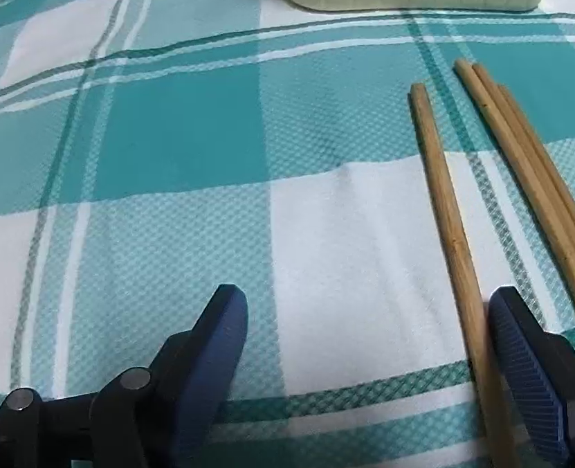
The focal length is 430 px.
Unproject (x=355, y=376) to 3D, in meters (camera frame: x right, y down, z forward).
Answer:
(0.017, 0.040, 0.113)

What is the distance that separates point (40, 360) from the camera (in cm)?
12.3

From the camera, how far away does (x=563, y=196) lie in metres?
0.13

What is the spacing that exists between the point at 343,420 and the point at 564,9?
0.835 feet

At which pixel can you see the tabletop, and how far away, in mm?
(159, 141), 165 mm

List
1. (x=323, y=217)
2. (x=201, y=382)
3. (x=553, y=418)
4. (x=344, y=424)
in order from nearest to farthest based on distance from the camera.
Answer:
1. (x=553, y=418)
2. (x=201, y=382)
3. (x=344, y=424)
4. (x=323, y=217)

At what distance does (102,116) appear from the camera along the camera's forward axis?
178mm

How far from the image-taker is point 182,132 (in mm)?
166

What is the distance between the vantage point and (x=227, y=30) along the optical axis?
0.20 metres

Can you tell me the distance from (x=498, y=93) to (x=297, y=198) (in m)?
0.10

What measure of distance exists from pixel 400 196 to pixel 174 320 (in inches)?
3.29

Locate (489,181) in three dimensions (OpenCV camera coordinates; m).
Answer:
(0.071, -0.018, 0.138)

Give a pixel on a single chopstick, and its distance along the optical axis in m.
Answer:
[449, 237], 0.127 m

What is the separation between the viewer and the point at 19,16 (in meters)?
0.25

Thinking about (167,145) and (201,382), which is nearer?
(201,382)

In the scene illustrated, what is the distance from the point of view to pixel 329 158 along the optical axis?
0.15 m

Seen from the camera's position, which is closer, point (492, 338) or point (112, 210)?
point (492, 338)

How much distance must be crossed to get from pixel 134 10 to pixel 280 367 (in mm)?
222

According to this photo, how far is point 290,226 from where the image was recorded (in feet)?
0.46
